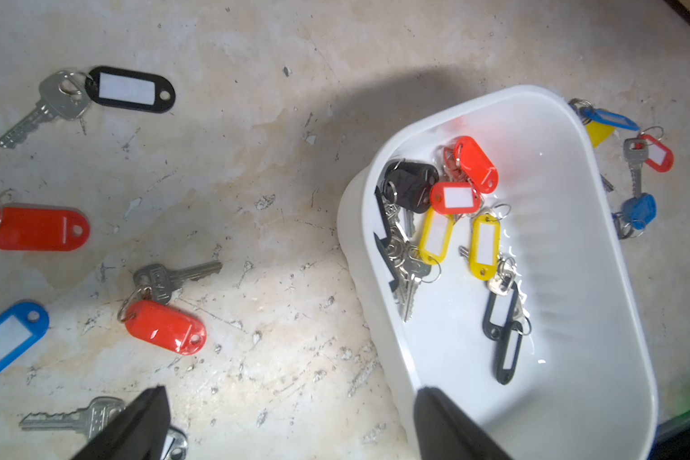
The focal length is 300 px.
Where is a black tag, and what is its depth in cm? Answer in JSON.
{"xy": [120, 88], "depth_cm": 18.0}
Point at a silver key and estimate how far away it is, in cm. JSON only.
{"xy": [60, 103], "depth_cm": 17.4}
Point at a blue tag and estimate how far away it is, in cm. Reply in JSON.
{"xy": [595, 114], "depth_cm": 27.4}
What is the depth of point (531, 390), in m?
0.248
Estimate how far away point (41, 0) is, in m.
0.173
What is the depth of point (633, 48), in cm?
29.2
